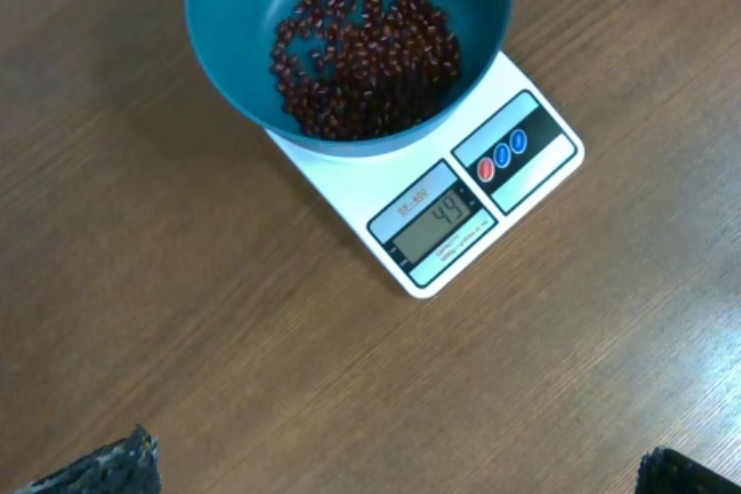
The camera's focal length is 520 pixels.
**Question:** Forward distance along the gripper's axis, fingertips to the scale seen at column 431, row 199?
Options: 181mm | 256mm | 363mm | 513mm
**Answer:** 256mm

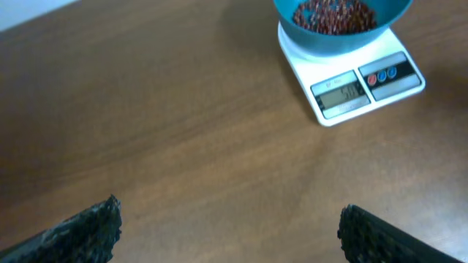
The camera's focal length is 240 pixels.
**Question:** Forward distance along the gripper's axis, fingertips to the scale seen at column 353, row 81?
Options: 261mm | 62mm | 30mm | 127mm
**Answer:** 261mm

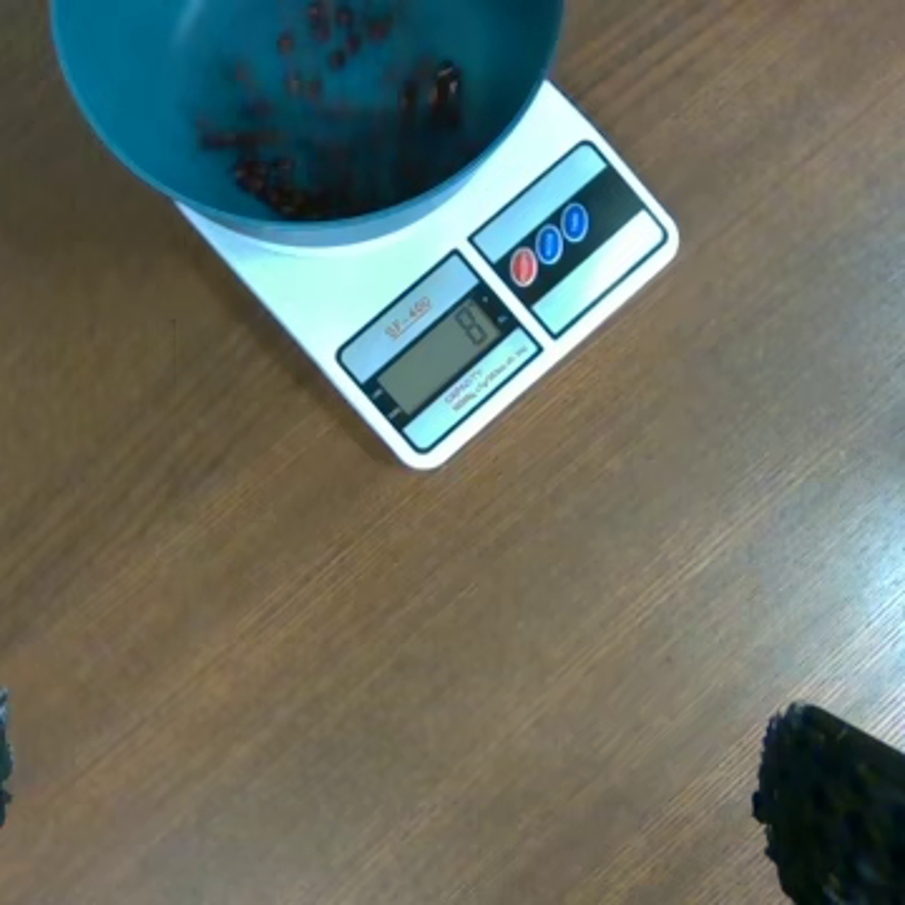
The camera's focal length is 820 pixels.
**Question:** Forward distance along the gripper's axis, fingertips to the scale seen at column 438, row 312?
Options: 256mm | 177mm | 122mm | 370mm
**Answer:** 256mm

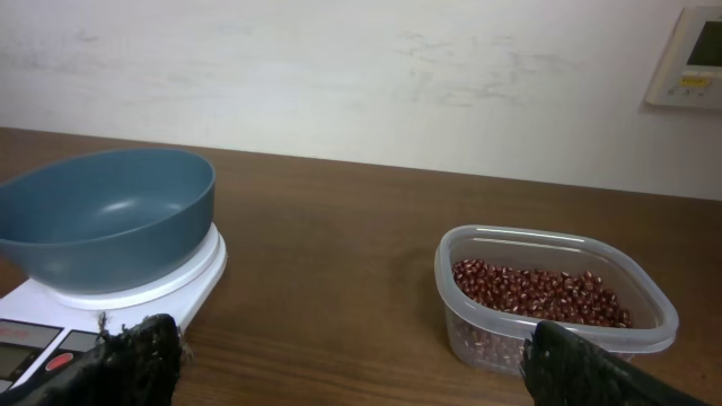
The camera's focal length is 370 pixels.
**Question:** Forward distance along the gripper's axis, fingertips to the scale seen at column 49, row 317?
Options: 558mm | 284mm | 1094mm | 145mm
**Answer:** 145mm

